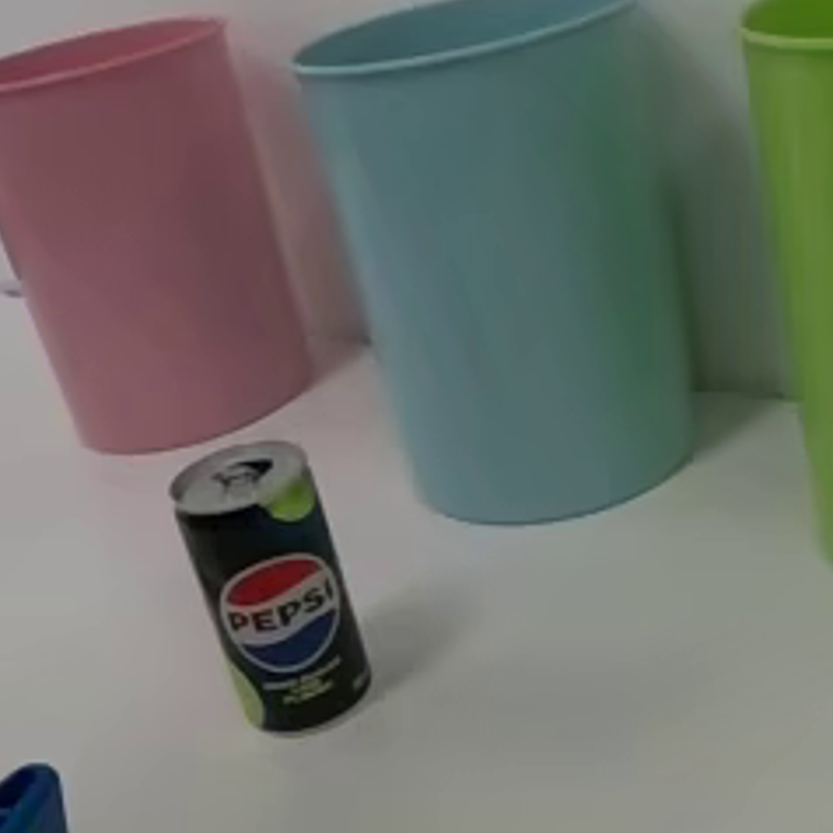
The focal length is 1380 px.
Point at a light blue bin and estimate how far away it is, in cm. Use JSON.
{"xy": [502, 208], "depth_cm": 58.3}
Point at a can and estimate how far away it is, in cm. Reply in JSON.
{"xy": [264, 551], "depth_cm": 49.9}
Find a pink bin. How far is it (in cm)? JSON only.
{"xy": [134, 208], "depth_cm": 74.9}
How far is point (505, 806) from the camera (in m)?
0.474
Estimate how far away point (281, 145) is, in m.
0.865
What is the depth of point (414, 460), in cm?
67.4
